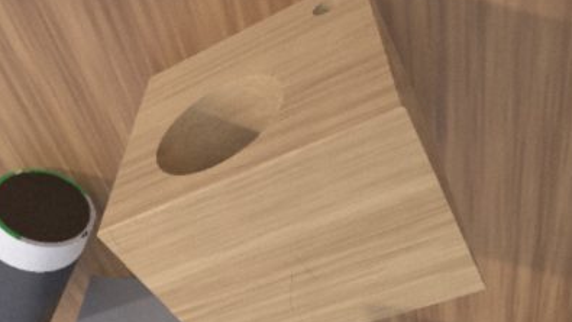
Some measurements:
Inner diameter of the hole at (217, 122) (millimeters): 33
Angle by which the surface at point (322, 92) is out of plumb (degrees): 0
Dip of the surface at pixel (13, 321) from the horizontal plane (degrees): 15
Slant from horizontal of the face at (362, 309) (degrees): 0
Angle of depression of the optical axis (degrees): 53
